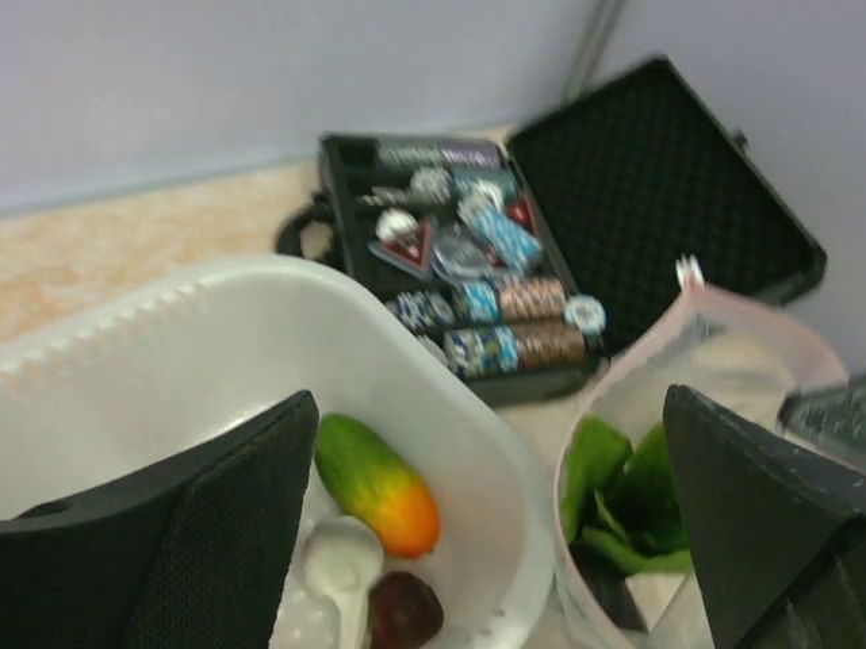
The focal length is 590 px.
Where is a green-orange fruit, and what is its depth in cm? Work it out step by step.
Location: (378, 490)
Edge pixels: (348, 513), (402, 458)
Span in pixels = sqrt((402 - 348)^2 + (513 - 458)^2) = 77 px
Physical span: about 5.1 cm
Distance from the camera = focal length * physical span / span in pixels = 590 * 5.1 / 77 = 39.1 cm
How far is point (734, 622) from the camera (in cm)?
10.6
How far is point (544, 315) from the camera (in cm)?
54.7
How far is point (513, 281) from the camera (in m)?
0.545
